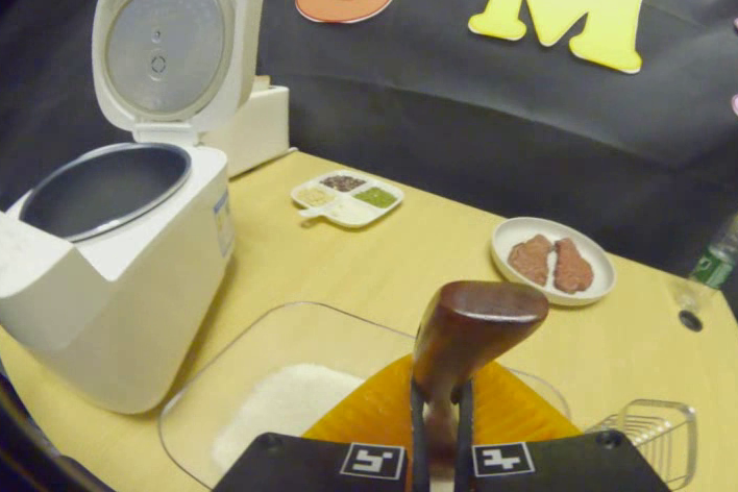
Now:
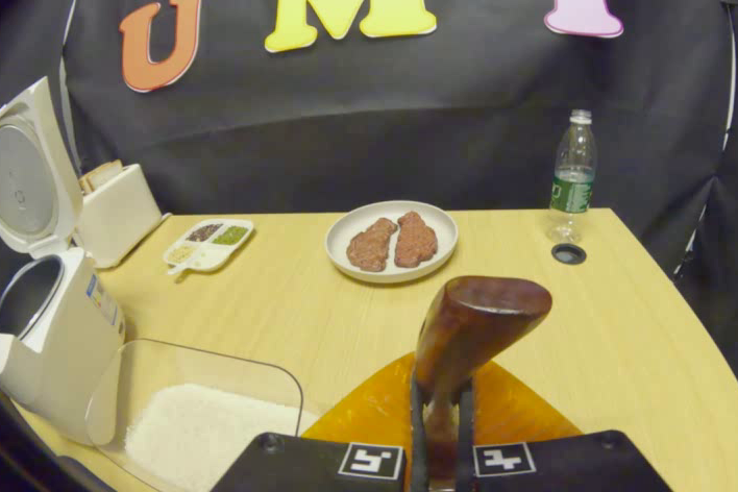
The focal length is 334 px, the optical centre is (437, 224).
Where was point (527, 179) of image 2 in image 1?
[661, 238]
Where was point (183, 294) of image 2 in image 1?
[311, 242]
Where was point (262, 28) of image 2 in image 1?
[469, 5]
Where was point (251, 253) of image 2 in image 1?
[397, 224]
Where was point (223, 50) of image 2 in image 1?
[419, 11]
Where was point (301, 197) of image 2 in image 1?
[448, 184]
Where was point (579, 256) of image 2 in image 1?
[697, 325]
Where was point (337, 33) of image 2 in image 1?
[545, 40]
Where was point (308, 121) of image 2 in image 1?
[490, 113]
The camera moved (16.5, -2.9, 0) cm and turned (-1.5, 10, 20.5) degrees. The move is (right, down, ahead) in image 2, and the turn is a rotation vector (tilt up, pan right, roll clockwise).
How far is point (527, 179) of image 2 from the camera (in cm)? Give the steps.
Same point in image 1: (661, 238)
Lens distortion: too large to triangulate
Estimated depth ≈ 69.1 cm
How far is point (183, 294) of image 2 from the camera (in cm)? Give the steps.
Same point in image 1: (311, 242)
Lens distortion: too large to triangulate
Estimated depth ≈ 39.5 cm
